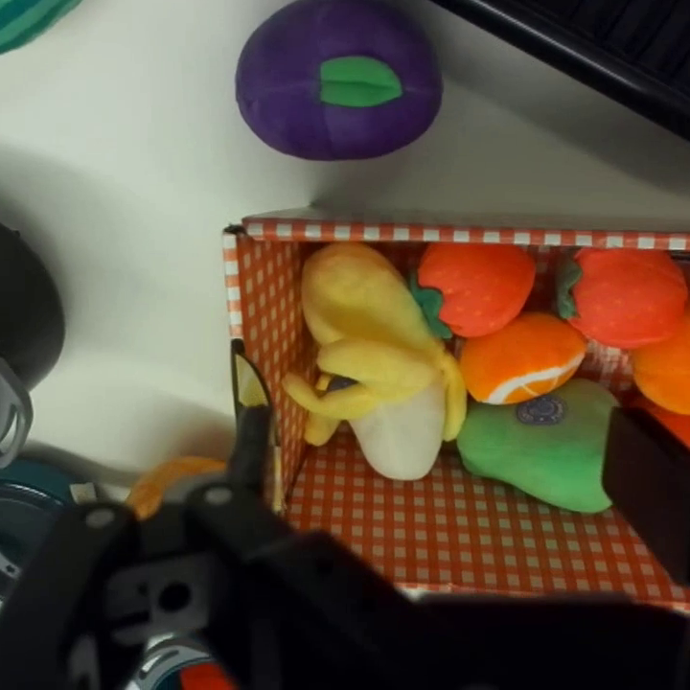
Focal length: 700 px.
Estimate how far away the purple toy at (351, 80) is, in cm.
28.0
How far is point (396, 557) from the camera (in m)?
0.344
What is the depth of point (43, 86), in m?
0.337
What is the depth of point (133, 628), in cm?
11.4
